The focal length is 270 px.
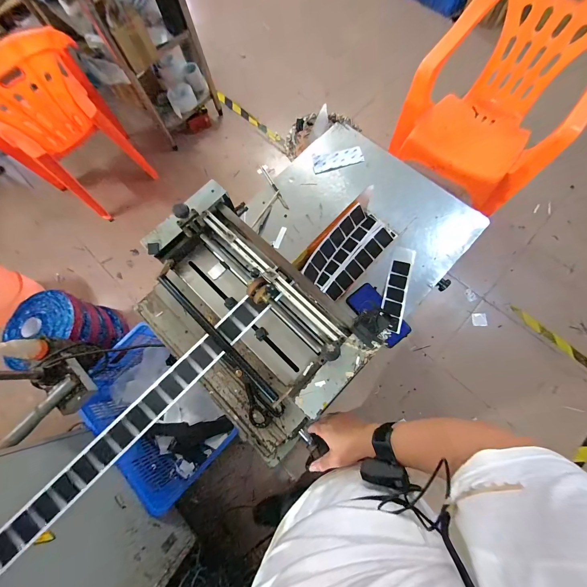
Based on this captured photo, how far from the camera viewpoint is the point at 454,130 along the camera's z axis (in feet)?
3.863

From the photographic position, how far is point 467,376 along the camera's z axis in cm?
119.6

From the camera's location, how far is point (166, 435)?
116.5cm

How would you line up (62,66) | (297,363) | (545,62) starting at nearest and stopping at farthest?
(297,363) < (545,62) < (62,66)

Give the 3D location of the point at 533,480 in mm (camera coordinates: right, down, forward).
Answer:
(216, 168, 244)

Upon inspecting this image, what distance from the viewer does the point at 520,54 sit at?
100.9 centimetres

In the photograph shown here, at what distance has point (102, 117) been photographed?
118.0 centimetres

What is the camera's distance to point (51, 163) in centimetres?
116.6

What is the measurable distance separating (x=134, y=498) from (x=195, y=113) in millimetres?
1856

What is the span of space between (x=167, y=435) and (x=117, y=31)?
66.56 inches

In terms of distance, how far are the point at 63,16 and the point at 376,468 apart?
7.727ft

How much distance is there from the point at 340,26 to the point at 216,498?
248.6 cm

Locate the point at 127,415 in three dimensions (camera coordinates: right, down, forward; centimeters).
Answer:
(-31.8, 23.4, 52.1)

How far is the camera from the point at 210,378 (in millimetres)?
647

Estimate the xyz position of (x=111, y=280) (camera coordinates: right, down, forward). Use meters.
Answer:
(-0.958, -0.069, 1.427)

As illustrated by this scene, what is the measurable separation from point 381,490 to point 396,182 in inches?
29.28

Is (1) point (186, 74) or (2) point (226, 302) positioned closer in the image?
(2) point (226, 302)

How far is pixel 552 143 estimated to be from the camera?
35.61 inches

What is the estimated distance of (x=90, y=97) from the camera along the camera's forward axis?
1258 millimetres

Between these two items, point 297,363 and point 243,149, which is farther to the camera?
point 243,149

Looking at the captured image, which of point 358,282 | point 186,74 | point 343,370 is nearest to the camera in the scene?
point 343,370

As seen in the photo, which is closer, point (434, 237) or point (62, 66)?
point (434, 237)

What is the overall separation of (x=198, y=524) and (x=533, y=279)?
178.1 centimetres
